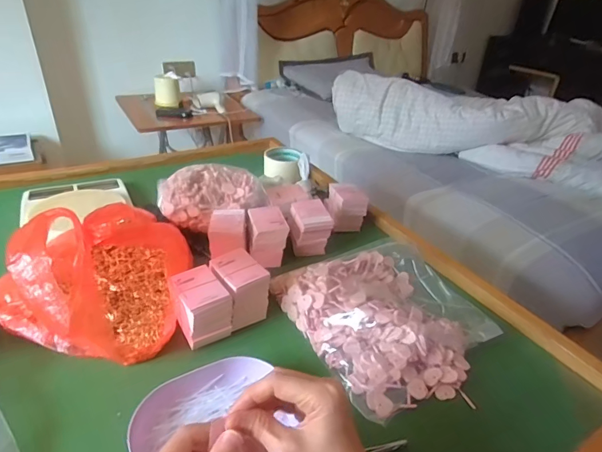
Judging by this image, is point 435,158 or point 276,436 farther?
point 435,158

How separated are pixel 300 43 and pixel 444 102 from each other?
995 millimetres

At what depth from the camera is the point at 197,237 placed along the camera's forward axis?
24.89 inches

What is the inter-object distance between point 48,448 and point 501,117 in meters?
1.37

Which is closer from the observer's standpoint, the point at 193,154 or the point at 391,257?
the point at 391,257

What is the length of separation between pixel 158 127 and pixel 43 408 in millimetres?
1473

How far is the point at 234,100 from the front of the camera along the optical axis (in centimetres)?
204.0

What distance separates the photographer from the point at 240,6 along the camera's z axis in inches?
70.18

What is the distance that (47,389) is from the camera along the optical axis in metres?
0.40

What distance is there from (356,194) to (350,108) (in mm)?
870

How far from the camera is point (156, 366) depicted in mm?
445

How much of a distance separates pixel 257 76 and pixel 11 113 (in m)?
1.03

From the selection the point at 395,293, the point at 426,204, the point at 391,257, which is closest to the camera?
the point at 395,293

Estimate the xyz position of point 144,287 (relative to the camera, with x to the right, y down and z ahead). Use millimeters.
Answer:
(-206, 81, 532)

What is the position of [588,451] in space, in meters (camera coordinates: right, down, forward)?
(0.260, 0.203, 0.356)

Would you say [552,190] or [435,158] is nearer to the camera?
[552,190]

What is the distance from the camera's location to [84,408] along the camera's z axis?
401 millimetres

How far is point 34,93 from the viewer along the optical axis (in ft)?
5.37

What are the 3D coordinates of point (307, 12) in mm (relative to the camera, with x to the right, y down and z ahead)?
(30, -1069, 2008)

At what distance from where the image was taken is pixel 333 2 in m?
2.03

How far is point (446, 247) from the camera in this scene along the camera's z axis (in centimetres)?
116.4

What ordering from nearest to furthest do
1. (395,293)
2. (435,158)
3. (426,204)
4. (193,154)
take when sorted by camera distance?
(395,293)
(193,154)
(426,204)
(435,158)

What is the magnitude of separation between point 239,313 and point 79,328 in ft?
0.54
